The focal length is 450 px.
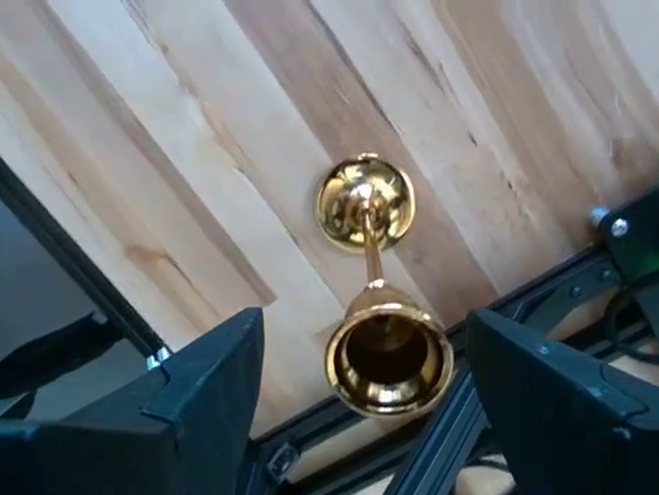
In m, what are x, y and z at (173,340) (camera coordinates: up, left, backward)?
(-0.071, 0.119, -0.341)

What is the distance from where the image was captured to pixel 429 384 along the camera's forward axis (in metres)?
0.121

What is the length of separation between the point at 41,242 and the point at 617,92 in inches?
15.65

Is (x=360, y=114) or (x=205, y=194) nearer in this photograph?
(x=360, y=114)

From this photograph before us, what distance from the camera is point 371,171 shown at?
11.39 inches

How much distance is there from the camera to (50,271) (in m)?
0.507

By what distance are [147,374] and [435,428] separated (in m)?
0.220

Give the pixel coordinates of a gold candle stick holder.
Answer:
(367,296)

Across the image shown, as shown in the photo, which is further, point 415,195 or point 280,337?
point 280,337

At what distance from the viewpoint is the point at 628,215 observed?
268mm

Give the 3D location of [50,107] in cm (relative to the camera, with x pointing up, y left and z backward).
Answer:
(9.1, 18.3, -28.8)

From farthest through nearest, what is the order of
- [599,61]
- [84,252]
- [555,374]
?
[84,252]
[599,61]
[555,374]

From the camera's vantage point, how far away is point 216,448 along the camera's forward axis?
73mm

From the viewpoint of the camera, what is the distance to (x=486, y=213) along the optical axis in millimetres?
298

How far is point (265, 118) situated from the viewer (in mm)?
285

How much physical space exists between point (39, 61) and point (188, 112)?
99mm

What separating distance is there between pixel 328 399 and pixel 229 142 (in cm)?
20.7

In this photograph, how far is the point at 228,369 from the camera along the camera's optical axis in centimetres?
7.8
